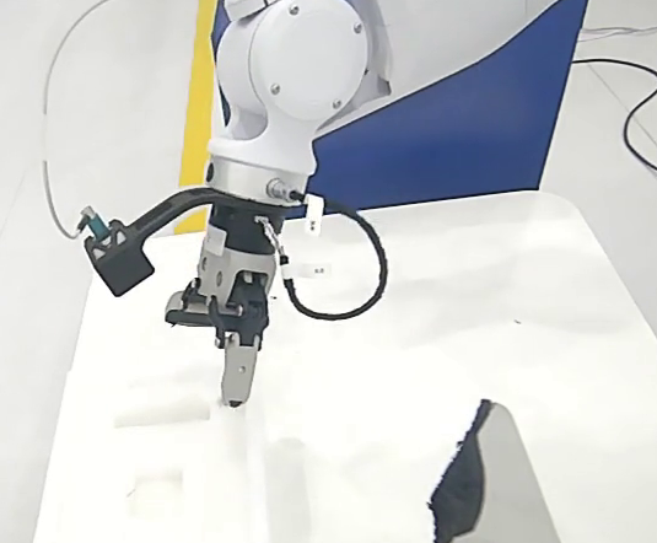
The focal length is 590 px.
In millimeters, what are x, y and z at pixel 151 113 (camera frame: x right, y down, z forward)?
(-688, -630, 2352)

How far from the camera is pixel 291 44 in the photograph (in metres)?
0.39

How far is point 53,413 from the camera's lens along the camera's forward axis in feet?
4.21

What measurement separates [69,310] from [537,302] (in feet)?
4.17

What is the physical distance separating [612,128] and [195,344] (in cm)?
177.7

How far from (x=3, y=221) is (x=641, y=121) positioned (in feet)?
6.67

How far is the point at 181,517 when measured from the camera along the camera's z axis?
1.506 feet

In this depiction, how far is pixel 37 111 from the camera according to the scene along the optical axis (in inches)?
96.32

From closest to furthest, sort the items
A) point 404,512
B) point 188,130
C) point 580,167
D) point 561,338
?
1. point 404,512
2. point 561,338
3. point 580,167
4. point 188,130

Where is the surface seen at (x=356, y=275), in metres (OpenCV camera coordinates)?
(0.032, 0.006, 0.728)

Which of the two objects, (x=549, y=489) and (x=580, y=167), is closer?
(x=549, y=489)

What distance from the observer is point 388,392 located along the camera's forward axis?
59.8 cm

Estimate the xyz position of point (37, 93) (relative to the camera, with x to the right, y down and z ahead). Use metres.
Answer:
(-1.287, -0.823, 2.565)

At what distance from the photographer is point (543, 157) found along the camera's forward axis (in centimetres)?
87.1

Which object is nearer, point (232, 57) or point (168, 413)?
point (232, 57)

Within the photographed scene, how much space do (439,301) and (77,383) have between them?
0.40 meters

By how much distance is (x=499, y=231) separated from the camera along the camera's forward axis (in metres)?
0.77

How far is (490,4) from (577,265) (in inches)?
14.93

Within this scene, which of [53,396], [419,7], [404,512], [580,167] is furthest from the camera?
[580,167]

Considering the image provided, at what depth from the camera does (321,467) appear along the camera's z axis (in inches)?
20.99

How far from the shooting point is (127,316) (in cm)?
68.7

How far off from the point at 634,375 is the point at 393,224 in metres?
0.31

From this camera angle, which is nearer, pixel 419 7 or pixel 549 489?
pixel 419 7
